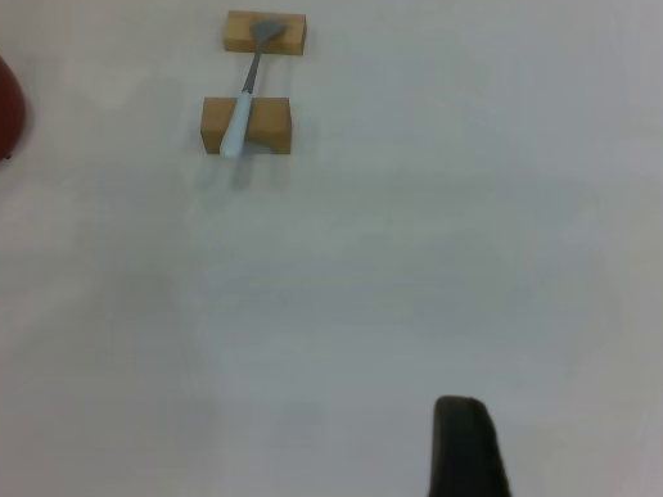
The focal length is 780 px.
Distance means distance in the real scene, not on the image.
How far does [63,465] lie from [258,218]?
19.4 centimetres

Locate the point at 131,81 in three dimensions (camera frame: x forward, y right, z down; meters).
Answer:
(0.582, -0.149, -0.125)

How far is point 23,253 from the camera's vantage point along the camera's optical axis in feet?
1.690

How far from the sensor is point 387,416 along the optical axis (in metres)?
0.467

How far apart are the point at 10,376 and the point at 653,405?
0.386m

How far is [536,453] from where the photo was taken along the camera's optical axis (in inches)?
18.03

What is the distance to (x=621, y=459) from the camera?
0.457 metres

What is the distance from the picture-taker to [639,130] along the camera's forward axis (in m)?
0.566

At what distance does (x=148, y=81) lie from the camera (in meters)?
0.582

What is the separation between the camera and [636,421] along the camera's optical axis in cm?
46.8

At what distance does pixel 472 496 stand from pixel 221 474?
0.378 meters

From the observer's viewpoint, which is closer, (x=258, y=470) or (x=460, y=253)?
(x=258, y=470)

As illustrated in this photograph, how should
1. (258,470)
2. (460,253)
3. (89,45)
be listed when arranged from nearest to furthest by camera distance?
(258,470) → (460,253) → (89,45)

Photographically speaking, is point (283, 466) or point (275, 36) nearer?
point (283, 466)

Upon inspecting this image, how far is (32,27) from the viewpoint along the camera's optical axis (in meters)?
0.605

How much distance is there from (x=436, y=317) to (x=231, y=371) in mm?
132

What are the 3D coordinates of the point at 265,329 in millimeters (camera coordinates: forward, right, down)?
(492, -42, 51)

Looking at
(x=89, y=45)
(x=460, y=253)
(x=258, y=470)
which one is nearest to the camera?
(x=258, y=470)

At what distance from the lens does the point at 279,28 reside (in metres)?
0.584

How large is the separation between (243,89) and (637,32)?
30.8 centimetres

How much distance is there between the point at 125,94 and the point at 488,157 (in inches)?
10.59

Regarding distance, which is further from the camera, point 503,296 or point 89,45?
point 89,45

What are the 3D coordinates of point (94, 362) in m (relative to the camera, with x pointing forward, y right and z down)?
(0.481, -0.145, 0.070)
